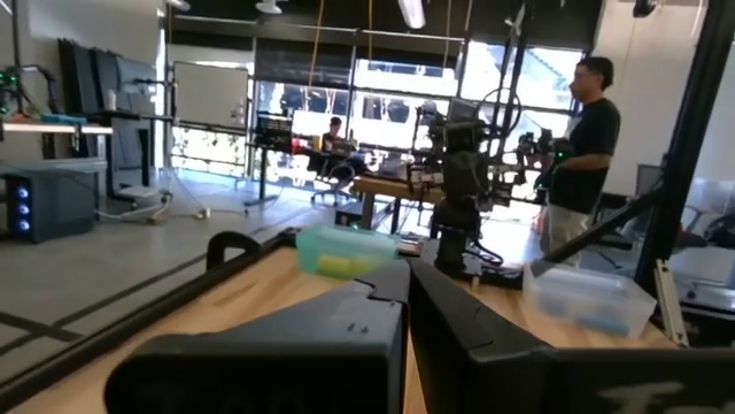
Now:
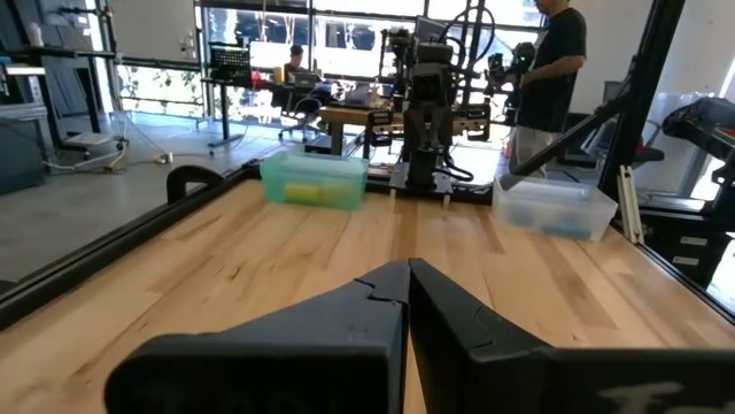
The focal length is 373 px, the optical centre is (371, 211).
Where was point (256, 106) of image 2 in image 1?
[292, 168]
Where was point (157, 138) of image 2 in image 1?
[198, 194]
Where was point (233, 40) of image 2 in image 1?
[279, 110]
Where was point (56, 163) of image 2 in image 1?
[105, 212]
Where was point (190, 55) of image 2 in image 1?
[238, 121]
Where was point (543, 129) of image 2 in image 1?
[576, 210]
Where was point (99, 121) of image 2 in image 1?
[149, 175]
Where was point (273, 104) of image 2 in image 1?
[309, 168]
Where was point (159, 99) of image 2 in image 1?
[204, 158]
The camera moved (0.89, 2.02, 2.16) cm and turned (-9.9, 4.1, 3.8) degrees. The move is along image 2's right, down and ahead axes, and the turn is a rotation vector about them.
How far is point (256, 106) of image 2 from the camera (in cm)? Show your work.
Same point in image 1: (292, 168)
Lens distortion: small
With the camera's turn undone = (292, 168) rotated by (9.9, -4.1, -3.8) degrees = (255, 106)
Shift in x = 255 - 256 = -1 px, too small to triangulate
Depth by eye ~ 455.5 cm
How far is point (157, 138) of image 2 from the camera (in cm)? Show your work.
Same point in image 1: (198, 194)
Lens distortion: small
With the camera's turn undone = (198, 194) rotated by (9.9, -4.1, -3.8) degrees = (157, 140)
Shift in y = 140 - 138 = 2 px, too small to triangulate
Depth by eye ~ 417.0 cm
